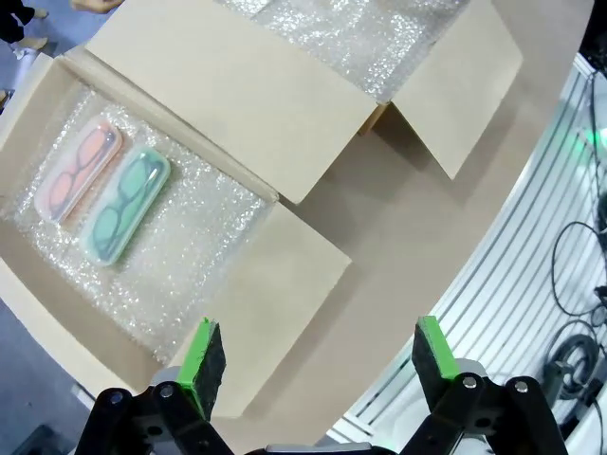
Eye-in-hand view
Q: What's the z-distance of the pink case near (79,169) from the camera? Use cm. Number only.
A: 40.9
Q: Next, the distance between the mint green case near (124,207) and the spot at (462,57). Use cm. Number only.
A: 44.1
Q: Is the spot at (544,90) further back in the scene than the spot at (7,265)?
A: yes
